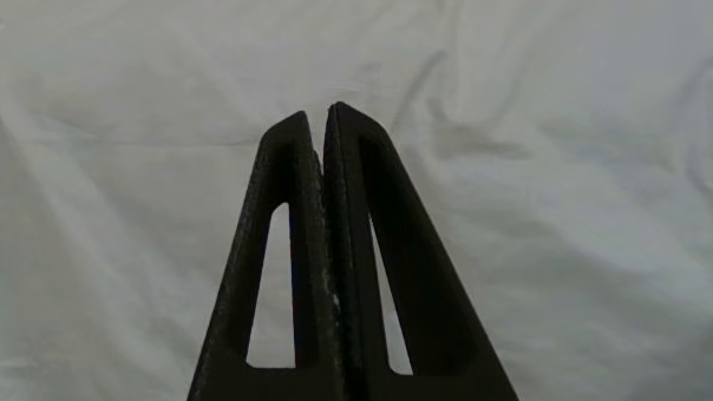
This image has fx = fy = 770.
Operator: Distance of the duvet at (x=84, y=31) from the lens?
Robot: I'd estimate 47.4 centimetres.
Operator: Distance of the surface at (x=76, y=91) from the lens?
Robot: I'd estimate 45.7 centimetres.
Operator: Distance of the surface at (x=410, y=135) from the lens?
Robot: I'd estimate 45.0 centimetres.
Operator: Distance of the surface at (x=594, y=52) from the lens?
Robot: I'd estimate 47.9 centimetres.
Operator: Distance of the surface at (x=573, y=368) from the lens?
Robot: I'd estimate 45.7 centimetres.
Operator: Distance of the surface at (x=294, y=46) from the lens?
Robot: I'd estimate 46.5 centimetres.
